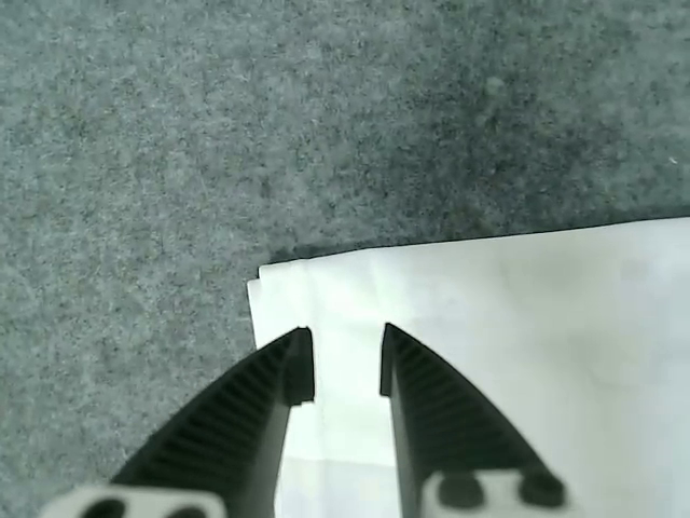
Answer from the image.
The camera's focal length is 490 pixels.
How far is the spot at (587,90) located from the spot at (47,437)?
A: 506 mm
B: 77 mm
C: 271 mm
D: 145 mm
C
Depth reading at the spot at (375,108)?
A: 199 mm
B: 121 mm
A
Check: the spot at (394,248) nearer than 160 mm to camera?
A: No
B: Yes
A
